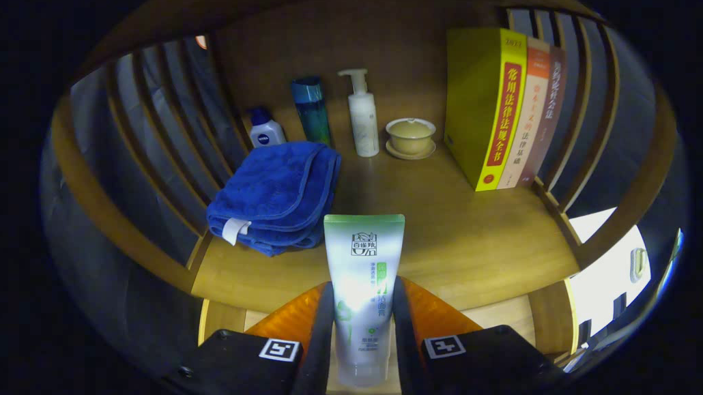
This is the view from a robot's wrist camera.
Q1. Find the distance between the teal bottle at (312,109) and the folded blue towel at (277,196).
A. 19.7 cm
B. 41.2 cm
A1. A

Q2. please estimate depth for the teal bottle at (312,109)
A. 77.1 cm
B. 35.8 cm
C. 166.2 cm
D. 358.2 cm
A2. B

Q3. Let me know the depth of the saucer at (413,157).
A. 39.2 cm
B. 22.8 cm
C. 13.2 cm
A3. A

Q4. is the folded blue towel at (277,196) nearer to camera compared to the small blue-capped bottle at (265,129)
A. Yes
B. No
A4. A

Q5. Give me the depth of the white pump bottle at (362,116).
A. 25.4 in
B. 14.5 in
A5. B

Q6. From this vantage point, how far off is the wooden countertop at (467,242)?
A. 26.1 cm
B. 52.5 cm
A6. A

